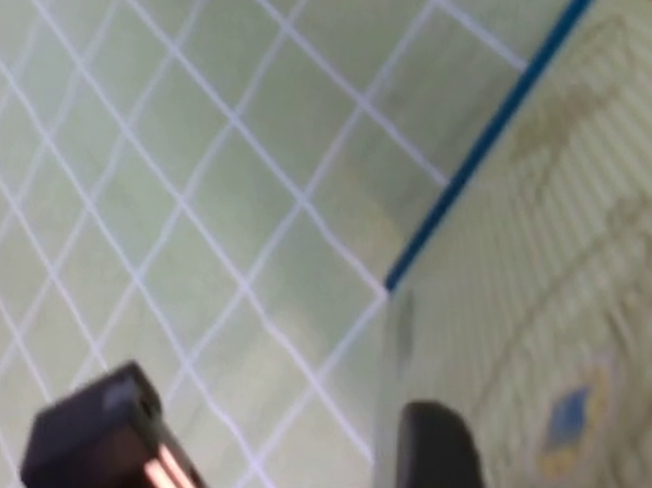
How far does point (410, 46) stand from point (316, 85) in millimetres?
38

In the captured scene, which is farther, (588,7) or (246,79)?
(246,79)

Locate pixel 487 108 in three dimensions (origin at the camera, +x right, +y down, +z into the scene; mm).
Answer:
(44, -37, 277)

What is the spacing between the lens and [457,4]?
286 millimetres

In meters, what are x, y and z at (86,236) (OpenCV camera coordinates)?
(-0.099, -0.003, 0.406)

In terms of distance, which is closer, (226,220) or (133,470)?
(133,470)

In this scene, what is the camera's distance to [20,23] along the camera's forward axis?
0.455m

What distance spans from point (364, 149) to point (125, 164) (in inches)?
4.91

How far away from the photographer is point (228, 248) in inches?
13.62

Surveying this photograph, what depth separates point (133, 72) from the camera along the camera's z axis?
391mm

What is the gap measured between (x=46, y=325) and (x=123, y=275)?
0.058m

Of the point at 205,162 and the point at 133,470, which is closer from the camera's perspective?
the point at 133,470

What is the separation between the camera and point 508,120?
273 millimetres

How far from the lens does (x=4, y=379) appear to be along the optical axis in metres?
0.443

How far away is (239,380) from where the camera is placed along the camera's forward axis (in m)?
0.337

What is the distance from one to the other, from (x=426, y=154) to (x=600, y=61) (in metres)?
0.063

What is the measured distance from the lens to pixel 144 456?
5.84 inches
